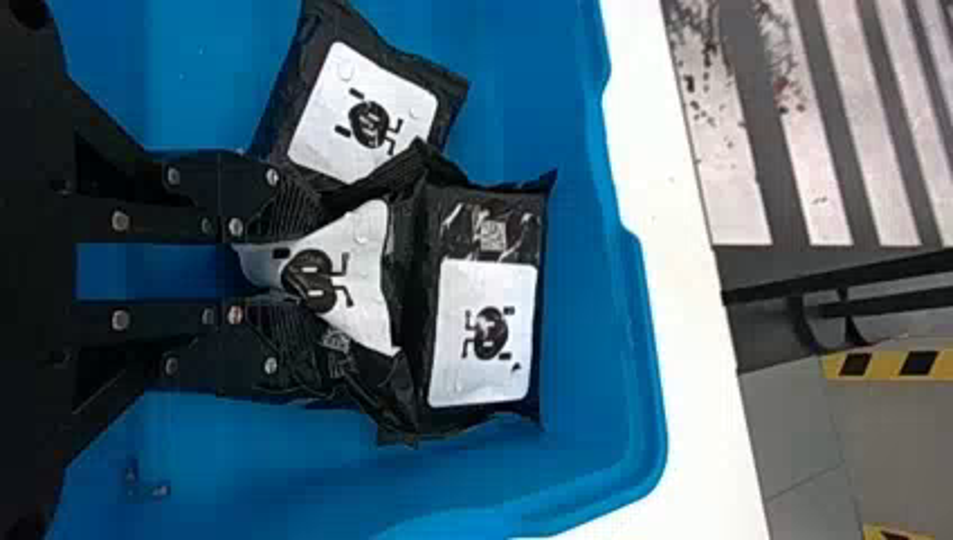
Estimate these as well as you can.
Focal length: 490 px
Q1. Is the white label at 369,111 under 2 cm across? Write 1 for yes and 0 for no.
A1. 0

Q2. Relative to the white label at 369,111, where is the black packet at 338,124 along the camera's left/right, up/down and forward/back axes?
A2. 1.2 cm left, 0.8 cm down, 0.7 cm back.

